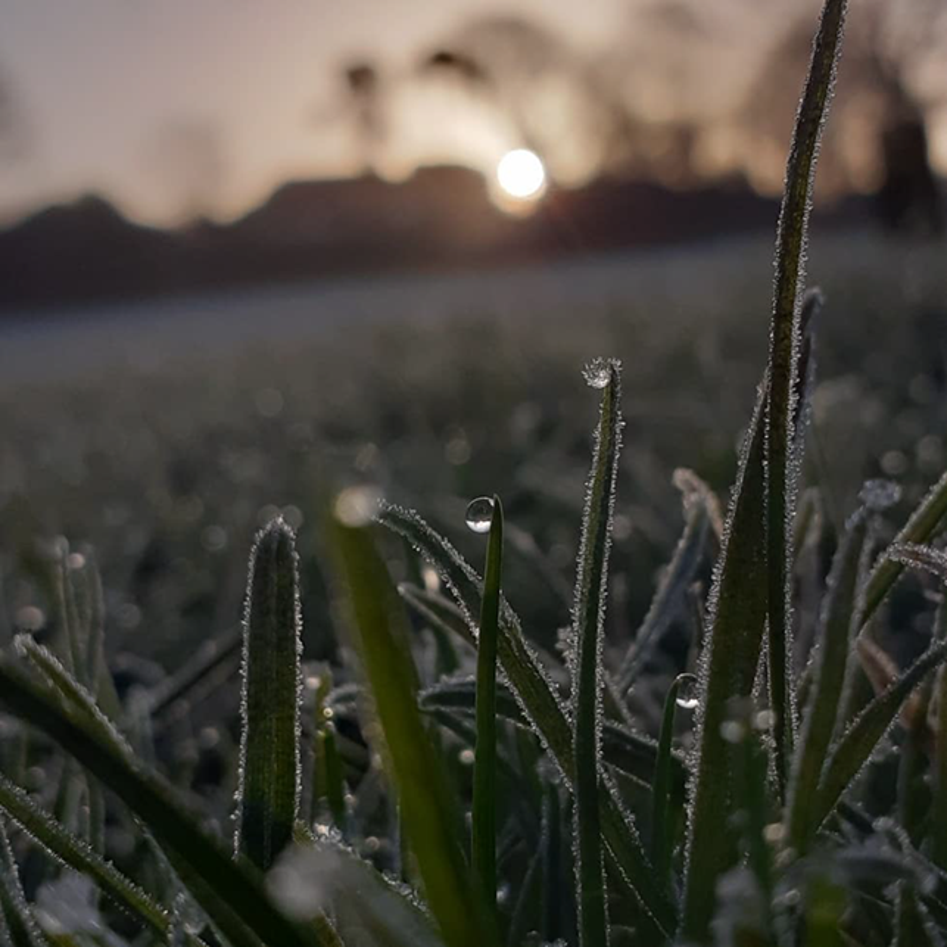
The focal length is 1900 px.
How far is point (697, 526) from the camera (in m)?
0.198
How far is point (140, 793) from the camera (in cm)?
12.4
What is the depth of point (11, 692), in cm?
12.5
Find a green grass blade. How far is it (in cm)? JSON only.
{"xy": [538, 706], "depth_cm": 15.1}
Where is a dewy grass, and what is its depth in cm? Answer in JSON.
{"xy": [486, 717], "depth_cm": 14.6}
